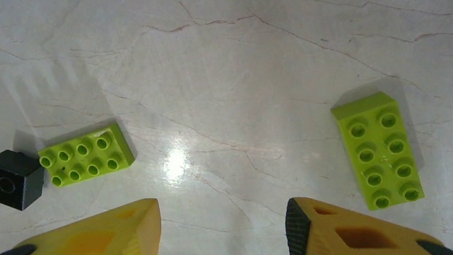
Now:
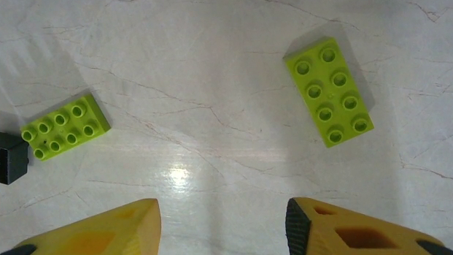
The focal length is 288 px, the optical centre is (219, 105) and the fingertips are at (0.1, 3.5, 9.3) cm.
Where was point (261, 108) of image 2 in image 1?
[300, 157]
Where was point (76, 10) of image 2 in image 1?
[109, 35]
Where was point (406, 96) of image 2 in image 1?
out of view
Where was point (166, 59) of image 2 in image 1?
[203, 97]
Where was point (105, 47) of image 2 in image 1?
[137, 76]
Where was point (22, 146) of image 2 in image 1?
[39, 170]
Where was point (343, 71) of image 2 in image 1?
[402, 137]
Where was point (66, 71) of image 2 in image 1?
[91, 97]
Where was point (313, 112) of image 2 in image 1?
[359, 173]
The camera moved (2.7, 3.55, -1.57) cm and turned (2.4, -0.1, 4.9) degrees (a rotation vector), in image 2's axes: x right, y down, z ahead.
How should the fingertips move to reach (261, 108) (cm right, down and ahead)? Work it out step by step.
In image 1: (300, 157)
Lens distortion: small
With the camera's turn undone = (300, 157) rotated by (-2.4, 0.1, -4.9) degrees = (306, 162)
Disparity in y = 162 - 108 = 54 px
Pixels from centre = 162 - 105 = 57 px
Depth = (focal length · move down - pixels from centre · move ahead) / disparity = (288 · 3.55 - 57 · (-1.57)) / 54 = (1022.4 - (-89.49)) / 54 = 1111.89 / 54 = 20.6 cm
Right of the camera = (x - centre x) · depth / focal length = (261 - 219) · 20.6 / 288 = 3.0 cm
Down from the camera = (y - centre y) · depth / focal length = (108 - 105) · 20.6 / 288 = 0.2 cm
From the fingertips = (right, down, depth) - fingertips = (3.0, 0.2, 20.6) - (0.1, 3.5, 9.3) = (2.9, -3.3, 11.3) cm
Would the fingertips close on that exact spot? no
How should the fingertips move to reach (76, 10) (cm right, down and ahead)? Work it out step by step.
In image 1: (109, 35)
Lens distortion: small
With the camera's turn undone = (109, 35) rotated by (-2.4, 0.1, -4.9) degrees = (105, 57)
Disparity in y = 57 - 10 = 47 px
Pixels from centre = 57 - 105 = -48 px
Depth = (focal length · move down - pixels from centre · move ahead) / disparity = (288 · 3.55 - (-48) · (-1.57)) / 47 = (1022.4 - 75.36) / 47 = 947.04 / 47 = 20.1 cm
Right of the camera = (x - centre x) · depth / focal length = (76 - 219) · 20.1 / 288 = -10.0 cm
Down from the camera = (y - centre y) · depth / focal length = (10 - 105) · 20.1 / 288 = -6.6 cm
From the fingertips = (right, down, depth) - fingertips = (-10.0, -6.6, 20.1) - (0.1, 3.5, 9.3) = (-10.1, -10.1, 10.8) cm
Would the fingertips close on that exact spot? no
